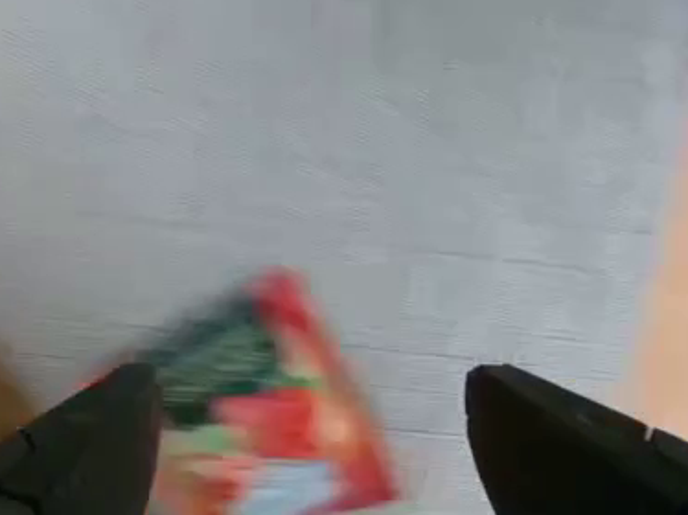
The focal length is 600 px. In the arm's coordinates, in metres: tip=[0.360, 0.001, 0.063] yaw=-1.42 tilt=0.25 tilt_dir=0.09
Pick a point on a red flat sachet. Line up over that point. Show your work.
Red flat sachet: pixel (262, 422)
Where the gripper would land: (290, 314)
Offset right in the image ≈ -0.009 m
Offset up in the image ≈ -0.033 m
Image right, in the arm's axes = (cos(yaw), sin(yaw)) = (cos(-1.42), sin(-1.42)) = (0.150, -0.989)
Image up, in the arm's axes = (-sin(yaw), cos(yaw)) = (0.989, 0.150)
Move = offset right × image right + offset up × image up = -0.009 × (0.150, -0.989) + (-0.033) × (0.989, 0.150) = (-0.034, 0.004) m
New position = tip + move = (0.360, 0.001) + (-0.034, 0.004) = (0.326, 0.005) m
Distance to move = √((-0.034)² + 0.004²) = 0.034 m
Lined up before the move (within 0.02 m)? 0.034 ≥ 0.02, so no
